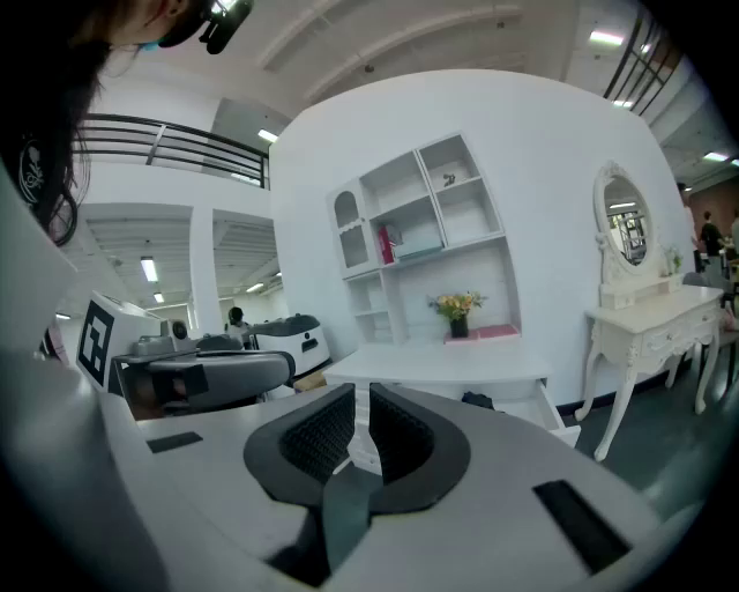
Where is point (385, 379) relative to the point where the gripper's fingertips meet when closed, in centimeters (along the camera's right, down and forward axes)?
(7.4, 29.9, 59.2)

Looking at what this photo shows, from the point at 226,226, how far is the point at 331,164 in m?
1.55

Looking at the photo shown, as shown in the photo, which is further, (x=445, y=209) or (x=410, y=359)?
(x=445, y=209)

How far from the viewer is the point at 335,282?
149.8 centimetres

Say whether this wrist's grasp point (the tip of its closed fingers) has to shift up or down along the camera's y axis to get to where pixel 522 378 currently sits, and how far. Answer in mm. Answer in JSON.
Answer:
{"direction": "down", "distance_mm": 216}

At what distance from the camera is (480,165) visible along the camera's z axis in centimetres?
68.3

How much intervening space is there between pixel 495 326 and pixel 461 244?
53.9cm

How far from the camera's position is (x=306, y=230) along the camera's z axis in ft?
5.32

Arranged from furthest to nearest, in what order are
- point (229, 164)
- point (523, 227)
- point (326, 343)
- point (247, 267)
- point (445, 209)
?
point (247, 267) → point (229, 164) → point (326, 343) → point (445, 209) → point (523, 227)

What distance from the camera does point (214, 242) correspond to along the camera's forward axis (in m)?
2.00

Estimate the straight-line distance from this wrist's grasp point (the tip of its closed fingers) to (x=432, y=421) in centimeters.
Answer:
5.5

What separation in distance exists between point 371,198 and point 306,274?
3.202 ft

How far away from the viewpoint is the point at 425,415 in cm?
6.8

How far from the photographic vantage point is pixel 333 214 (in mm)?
1152

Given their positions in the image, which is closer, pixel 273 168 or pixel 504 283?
pixel 504 283

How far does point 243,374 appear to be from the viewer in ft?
0.33

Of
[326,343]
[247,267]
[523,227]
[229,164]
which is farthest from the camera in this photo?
[247,267]

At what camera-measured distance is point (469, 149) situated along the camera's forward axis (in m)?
0.69

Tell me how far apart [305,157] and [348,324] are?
181.9 cm

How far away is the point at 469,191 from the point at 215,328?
2153 mm

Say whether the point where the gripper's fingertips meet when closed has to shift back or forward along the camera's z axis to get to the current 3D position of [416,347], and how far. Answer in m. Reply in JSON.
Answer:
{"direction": "forward", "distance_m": 0.882}

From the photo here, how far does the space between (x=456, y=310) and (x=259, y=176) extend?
299.0 centimetres

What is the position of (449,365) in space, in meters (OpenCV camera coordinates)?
(0.336, 0.289, 0.665)

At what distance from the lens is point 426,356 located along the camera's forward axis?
32.29 inches

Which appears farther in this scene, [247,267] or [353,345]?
[247,267]

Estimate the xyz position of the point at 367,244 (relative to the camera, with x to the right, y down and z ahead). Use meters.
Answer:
(-0.010, -0.320, 1.044)

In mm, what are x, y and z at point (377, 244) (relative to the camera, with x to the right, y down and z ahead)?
(47, -324, 1055)
